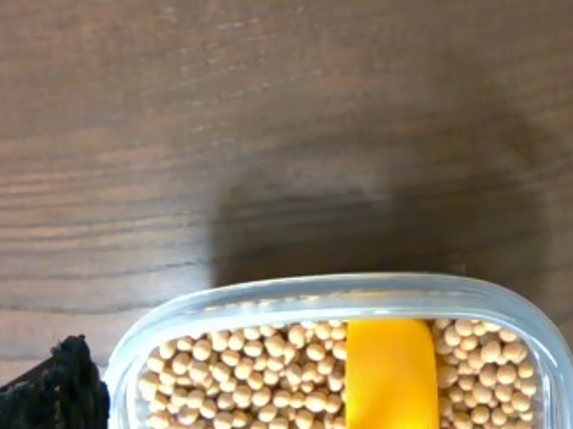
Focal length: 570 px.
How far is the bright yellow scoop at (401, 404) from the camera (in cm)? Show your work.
True size: about 3.0 cm
Endpoints: (347, 404), (436, 404)
Size in the image = 436 - 347 = 89 px
Depth = focal length * true size / size in the image = 570 * 3.0 / 89 = 19.2 cm
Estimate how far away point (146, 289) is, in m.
0.258
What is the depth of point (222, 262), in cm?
25.6
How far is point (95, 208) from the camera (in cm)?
25.3
